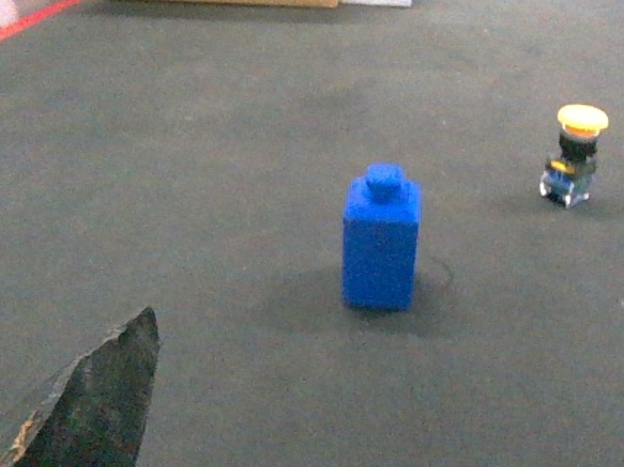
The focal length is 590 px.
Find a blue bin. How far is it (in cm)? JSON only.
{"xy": [383, 199], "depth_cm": 36.4}
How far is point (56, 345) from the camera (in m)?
0.361
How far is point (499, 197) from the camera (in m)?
0.520
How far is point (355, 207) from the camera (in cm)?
36.3
